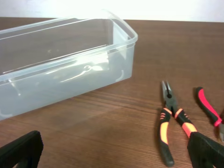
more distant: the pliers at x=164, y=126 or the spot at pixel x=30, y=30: spot at pixel x=30, y=30
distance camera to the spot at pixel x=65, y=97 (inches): 12.0
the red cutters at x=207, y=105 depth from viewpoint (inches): 10.1
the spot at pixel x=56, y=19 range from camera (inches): 14.4
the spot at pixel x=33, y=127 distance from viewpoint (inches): 10.7
